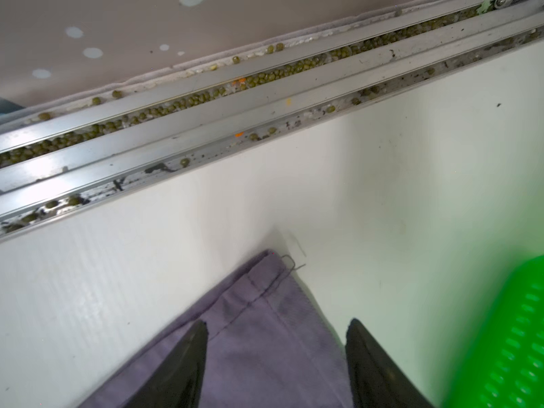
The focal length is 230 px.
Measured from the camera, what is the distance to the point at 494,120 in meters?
0.157

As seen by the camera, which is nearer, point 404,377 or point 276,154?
point 404,377

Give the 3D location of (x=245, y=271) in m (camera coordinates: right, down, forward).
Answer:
(-0.015, 0.034, 0.128)

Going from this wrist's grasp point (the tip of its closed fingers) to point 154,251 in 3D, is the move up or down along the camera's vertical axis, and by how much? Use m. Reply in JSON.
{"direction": "up", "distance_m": 0.026}

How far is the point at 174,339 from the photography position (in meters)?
0.119

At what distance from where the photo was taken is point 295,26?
0.548 ft

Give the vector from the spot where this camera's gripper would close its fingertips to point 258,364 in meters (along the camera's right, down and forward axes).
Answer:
(-0.008, 0.035, 0.035)

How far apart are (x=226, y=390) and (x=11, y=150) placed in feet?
0.625

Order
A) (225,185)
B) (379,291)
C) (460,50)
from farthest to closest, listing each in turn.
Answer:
(460,50)
(379,291)
(225,185)

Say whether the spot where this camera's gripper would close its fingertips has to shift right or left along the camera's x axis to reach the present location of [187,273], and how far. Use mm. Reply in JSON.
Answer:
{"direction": "left", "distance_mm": 45}

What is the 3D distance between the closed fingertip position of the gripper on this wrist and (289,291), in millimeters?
36

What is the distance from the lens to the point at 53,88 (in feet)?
0.446

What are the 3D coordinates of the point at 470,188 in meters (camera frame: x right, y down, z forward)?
(0.136, -0.010, 0.155)

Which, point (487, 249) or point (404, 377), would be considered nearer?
point (404, 377)

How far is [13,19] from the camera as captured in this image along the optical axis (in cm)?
9.1

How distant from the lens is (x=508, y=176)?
16.1 centimetres

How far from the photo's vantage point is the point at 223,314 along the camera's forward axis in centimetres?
12.3

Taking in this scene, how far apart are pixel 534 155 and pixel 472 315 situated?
119mm

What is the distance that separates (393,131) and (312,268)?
94mm

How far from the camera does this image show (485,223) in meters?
0.158

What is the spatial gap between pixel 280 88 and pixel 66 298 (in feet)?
0.569

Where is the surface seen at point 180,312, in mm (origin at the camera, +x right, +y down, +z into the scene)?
(-48, 53, 122)

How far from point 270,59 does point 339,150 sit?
93 millimetres

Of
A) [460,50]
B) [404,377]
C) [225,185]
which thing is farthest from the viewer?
[460,50]

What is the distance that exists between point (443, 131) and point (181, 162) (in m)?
0.170

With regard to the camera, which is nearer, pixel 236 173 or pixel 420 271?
pixel 236 173

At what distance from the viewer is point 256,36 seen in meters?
0.161
